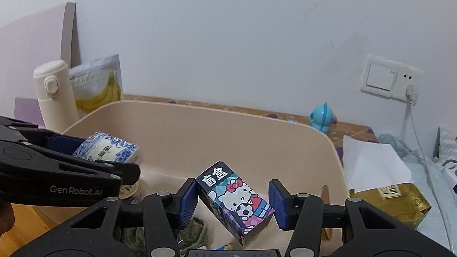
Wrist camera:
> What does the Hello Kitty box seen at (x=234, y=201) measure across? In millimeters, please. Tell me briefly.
Something like 26 mm.
